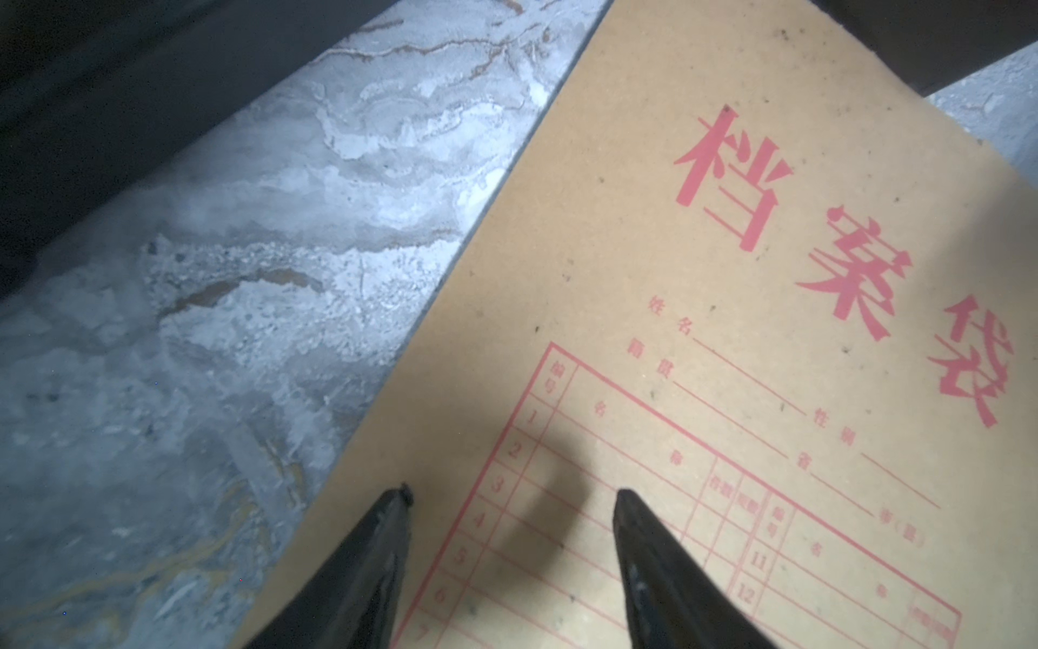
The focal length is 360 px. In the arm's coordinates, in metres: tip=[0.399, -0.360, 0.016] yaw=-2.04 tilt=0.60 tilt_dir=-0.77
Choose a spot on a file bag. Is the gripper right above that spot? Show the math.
File bag: pixel (730, 337)
Spot straight below the gripper: (510, 510)
Offset right in the image ≈ 0.071 m
Offset up in the image ≈ 0.043 m
Image right, in the arm's axes = (cos(yaw), sin(yaw)) = (cos(-2.04), sin(-2.04)) = (-0.452, -0.892)
Image up, in the arm's axes = (-sin(yaw), cos(yaw)) = (0.892, -0.452)
Move = offset right · image right + offset up · image up = 0.071 · (-0.452, -0.892) + 0.043 · (0.892, -0.452) = (0.006, -0.083) m
Goal = tip + move = (0.399, -0.360) + (0.006, -0.083) = (0.405, -0.443) m
Distance to move = √(0.006² + (-0.083)²) = 0.083 m
Lined up (within 0.02 m)? 0.083 ≥ 0.02, so no
